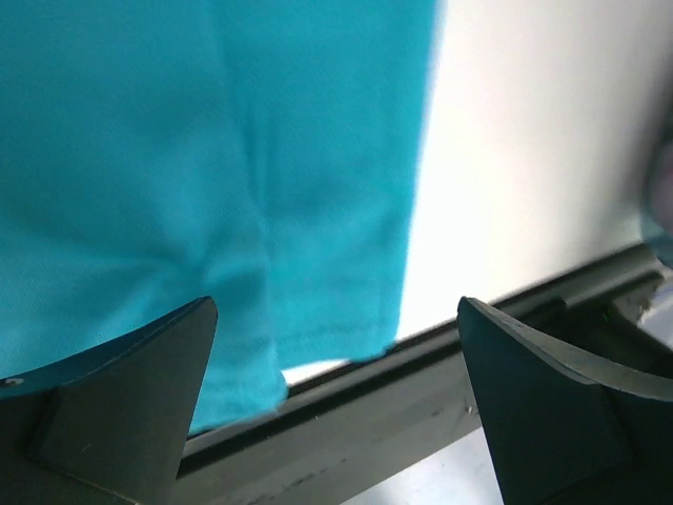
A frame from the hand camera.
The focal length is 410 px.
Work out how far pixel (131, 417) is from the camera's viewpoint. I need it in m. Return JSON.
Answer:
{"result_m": 0.092}
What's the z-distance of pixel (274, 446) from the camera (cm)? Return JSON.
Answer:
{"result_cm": 26.0}
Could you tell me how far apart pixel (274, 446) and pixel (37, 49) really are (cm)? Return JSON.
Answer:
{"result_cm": 23.4}
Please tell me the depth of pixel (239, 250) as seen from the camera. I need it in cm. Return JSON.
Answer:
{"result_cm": 17.1}
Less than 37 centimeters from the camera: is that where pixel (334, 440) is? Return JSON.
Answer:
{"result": true}
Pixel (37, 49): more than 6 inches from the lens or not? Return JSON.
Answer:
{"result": false}
